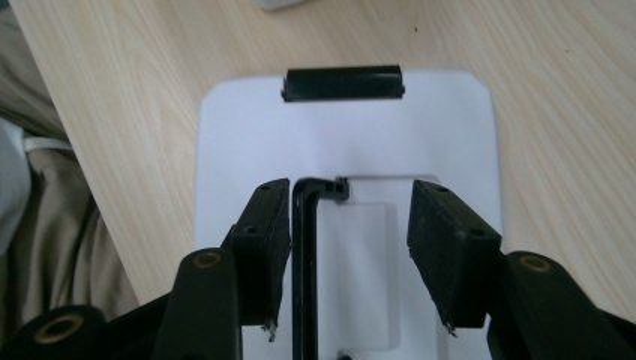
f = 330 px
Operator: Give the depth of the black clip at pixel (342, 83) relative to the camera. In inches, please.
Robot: 7.4
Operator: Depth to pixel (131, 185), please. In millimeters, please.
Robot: 219
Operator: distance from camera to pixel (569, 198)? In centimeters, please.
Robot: 20.4
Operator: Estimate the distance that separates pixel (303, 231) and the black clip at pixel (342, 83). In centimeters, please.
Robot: 9.8
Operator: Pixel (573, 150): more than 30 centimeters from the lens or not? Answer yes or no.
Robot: no
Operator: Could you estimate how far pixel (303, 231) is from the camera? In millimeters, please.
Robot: 128
